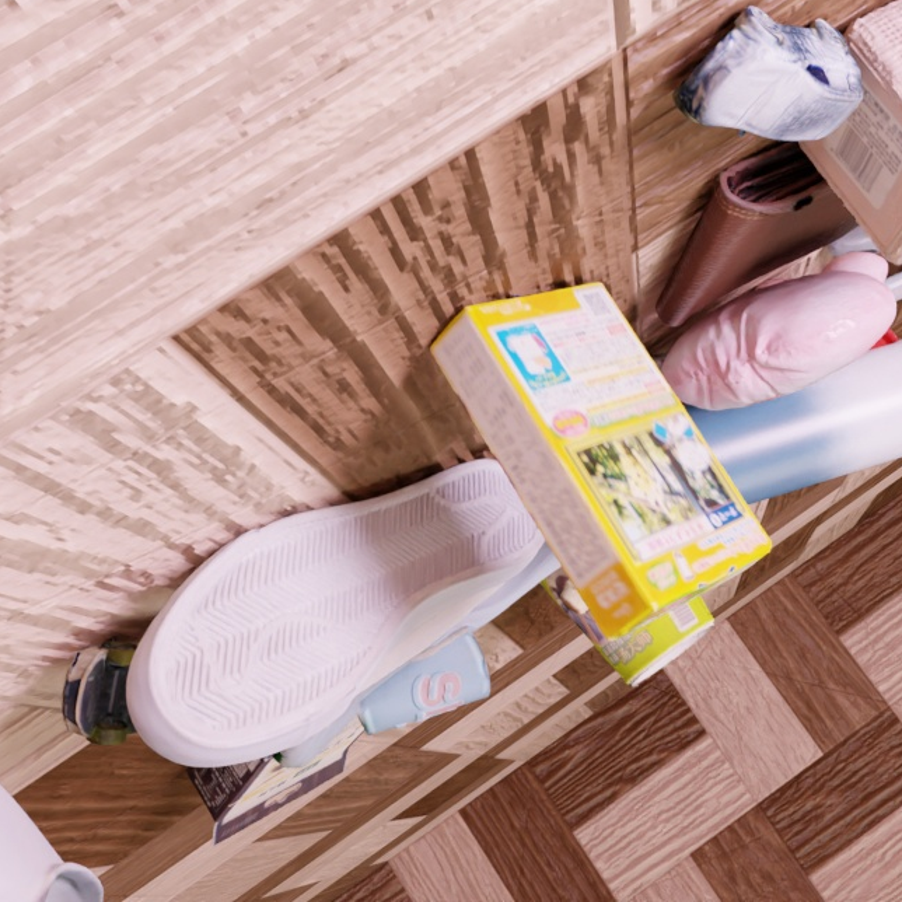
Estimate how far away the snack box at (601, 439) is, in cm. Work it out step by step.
Edge pixels: (504, 299), (688, 596)
Physical size parallel to the image plane ≈ 14.2 cm
Size in pixels = √((688 − 504)² + (596 − 299)²) = 349 px
Focal length ≈ 1290 px
Depth = focal length × physical size / size in pixels = 1290 × 14.2 / 349 = 52.5 cm
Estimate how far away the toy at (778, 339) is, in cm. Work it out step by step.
Edge pixels: (668, 383), (891, 293)
Physical size parallel to the image plane ≈ 12.3 cm
Size in pixels = √((891 − 668)² + (383 − 293)²) = 240 px
Depth = focal length × physical size / size in pixels = 1290 × 12.3 / 240 = 66.1 cm
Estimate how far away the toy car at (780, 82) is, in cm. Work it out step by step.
Edge pixels: (675, 92), (863, 92)
Physical size parallel to the image plane ≈ 6.8 cm
Size in pixels = 863 − 675 = 188 px
Depth = focal length × physical size / size in pixels = 1290 × 6.8 / 188 = 46.7 cm
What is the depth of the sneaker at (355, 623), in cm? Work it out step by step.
Edge pixels: (142, 739), (500, 465)
Physical size parallel to the image plane ≈ 21.2 cm
Size in pixels = √((500 − 142)² + (739 − 465)²) = 451 px
Depth = focal length × physical size / size in pixels = 1290 × 21.2 / 451 = 60.6 cm
